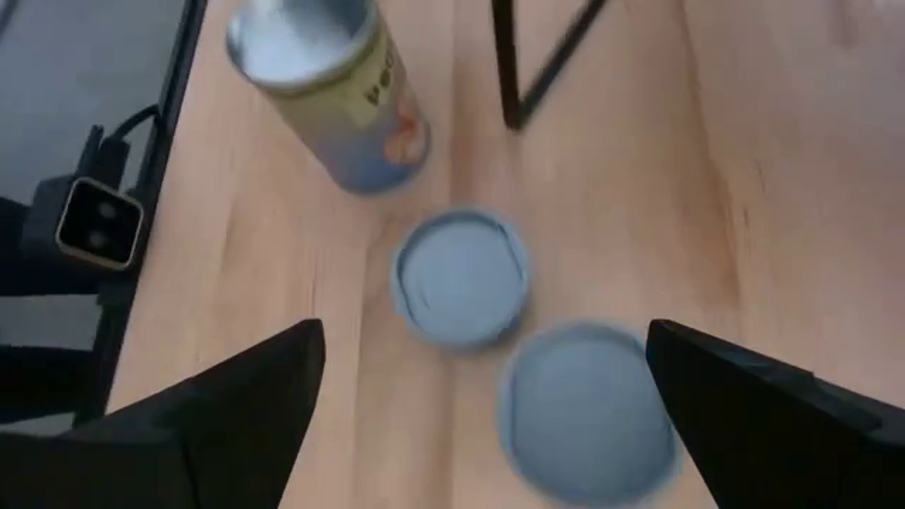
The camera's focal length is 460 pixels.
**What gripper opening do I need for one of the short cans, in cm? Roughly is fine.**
6

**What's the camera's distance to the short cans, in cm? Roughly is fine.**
21

